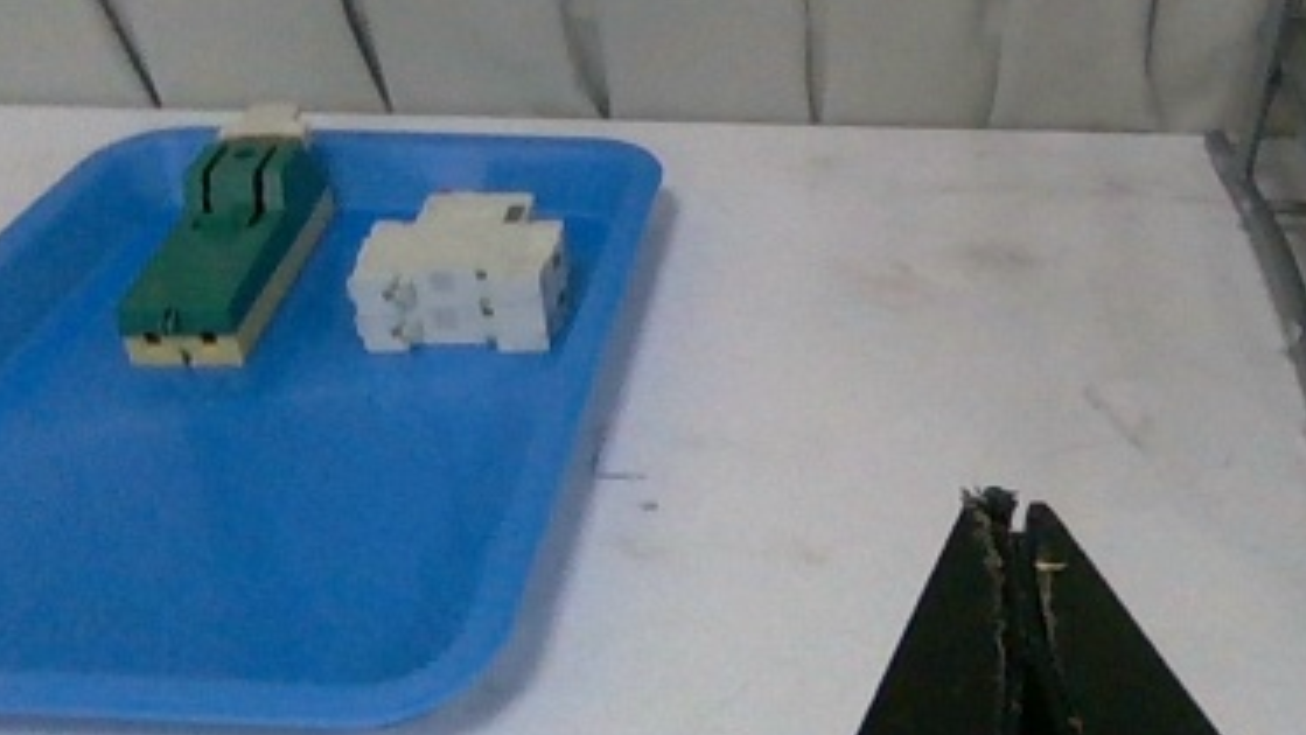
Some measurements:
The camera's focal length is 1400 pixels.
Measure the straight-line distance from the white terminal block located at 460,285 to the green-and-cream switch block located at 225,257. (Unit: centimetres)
~10.2cm

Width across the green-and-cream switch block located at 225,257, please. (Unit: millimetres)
~52mm

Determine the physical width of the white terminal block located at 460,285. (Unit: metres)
~0.082m

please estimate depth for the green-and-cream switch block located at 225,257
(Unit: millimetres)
~559mm

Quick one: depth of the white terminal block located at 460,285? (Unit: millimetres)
~542mm

